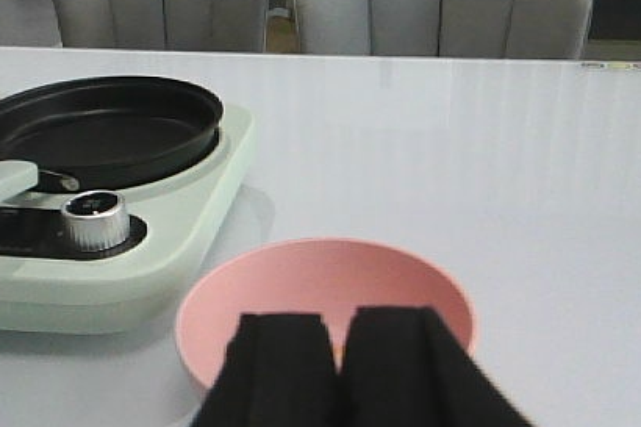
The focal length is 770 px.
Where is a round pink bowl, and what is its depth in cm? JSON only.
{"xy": [327, 277], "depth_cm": 39.1}
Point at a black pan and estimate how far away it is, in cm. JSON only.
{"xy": [94, 133], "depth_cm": 54.4}
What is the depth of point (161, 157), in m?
0.459
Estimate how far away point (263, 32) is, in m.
1.741
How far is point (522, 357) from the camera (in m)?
0.401
